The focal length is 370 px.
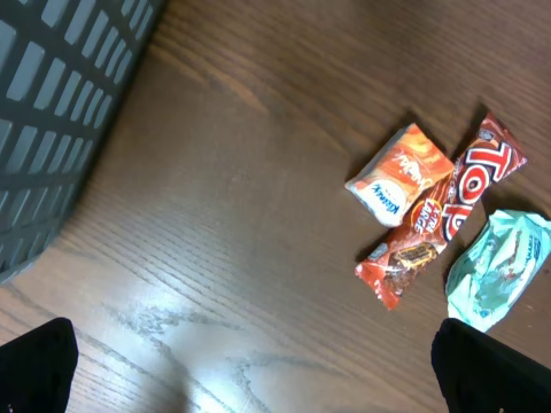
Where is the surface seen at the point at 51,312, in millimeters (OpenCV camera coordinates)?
(-203, 96, 323)

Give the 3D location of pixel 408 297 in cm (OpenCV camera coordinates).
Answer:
(12.0, 8.3, 34.5)

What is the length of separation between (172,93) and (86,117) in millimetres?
91

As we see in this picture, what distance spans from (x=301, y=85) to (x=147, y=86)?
0.135m

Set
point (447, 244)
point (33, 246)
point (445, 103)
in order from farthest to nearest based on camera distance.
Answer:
point (445, 103) → point (447, 244) → point (33, 246)

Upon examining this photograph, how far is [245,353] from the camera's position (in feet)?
1.107

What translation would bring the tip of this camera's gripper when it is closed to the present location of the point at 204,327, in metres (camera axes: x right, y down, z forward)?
(-0.057, 0.076, 0.239)

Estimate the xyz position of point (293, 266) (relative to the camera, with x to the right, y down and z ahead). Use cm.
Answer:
(1.5, 5.4, 33.6)

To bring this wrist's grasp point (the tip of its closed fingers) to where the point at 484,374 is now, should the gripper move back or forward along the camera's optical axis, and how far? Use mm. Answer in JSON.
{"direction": "back", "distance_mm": 18}

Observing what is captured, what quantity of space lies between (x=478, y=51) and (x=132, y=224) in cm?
34.2

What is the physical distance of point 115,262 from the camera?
1.065 feet

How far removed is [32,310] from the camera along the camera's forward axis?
0.322 m

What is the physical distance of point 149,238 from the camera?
32.6cm

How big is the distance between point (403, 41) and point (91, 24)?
0.841 ft

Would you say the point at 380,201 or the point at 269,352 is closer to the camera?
the point at 380,201

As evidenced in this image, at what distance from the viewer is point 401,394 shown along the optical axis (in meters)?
0.349

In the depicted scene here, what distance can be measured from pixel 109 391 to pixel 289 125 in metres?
0.292

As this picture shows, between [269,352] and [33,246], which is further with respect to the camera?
[269,352]

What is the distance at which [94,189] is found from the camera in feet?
1.049

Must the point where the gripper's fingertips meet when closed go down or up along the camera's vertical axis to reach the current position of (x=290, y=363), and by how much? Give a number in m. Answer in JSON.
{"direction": "down", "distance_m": 0.109}

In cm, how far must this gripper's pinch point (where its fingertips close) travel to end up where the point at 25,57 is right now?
15.2

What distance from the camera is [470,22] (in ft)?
1.101

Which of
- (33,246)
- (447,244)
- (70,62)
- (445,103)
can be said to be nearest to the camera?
(70,62)

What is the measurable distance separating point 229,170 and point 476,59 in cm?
24.0

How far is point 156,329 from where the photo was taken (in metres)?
0.330

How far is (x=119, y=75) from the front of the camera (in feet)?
0.900

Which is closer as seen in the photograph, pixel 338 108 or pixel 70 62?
pixel 70 62
